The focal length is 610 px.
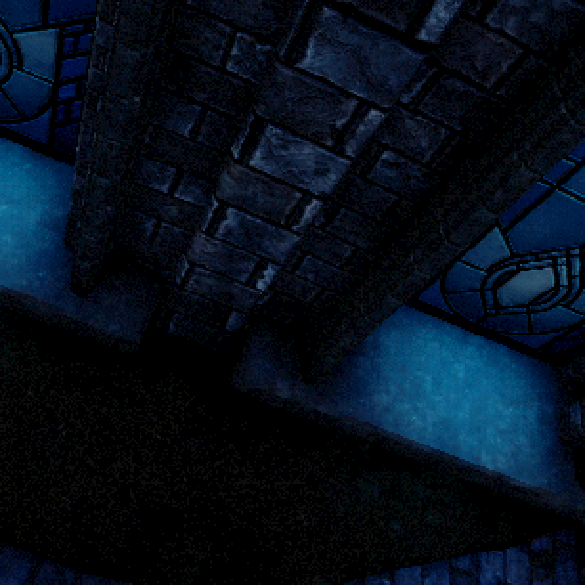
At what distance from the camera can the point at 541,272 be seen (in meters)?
3.23

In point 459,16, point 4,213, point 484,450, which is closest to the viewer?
point 459,16

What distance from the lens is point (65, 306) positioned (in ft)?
9.60

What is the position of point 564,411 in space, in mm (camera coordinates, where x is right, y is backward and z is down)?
(1599, -3719, 704)

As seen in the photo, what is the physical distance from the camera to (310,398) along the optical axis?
126 inches

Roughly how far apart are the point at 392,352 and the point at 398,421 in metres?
0.39

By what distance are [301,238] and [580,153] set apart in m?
1.21

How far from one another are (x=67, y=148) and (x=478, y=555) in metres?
3.38

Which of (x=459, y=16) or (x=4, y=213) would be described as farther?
(x=4, y=213)

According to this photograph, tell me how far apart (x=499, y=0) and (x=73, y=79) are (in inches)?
74.4

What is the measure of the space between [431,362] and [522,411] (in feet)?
2.07

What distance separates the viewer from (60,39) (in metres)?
2.60

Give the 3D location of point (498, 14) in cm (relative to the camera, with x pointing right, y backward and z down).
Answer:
(59, -181, -81)

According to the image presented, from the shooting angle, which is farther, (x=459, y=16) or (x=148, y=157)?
(x=148, y=157)

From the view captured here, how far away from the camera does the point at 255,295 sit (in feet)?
10.0

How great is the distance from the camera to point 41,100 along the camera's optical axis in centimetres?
290

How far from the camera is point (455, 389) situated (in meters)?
3.55

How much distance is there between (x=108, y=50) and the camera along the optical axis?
81.2 inches

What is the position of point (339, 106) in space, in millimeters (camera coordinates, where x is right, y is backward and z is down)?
(153, -2076, -632)

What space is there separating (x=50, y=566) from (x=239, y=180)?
2.06 meters

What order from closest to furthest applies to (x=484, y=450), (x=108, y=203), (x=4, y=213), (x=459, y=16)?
(x=459, y=16)
(x=108, y=203)
(x=4, y=213)
(x=484, y=450)

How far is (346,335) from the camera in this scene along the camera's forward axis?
2.83 m

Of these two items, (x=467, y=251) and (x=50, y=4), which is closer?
(x=50, y=4)
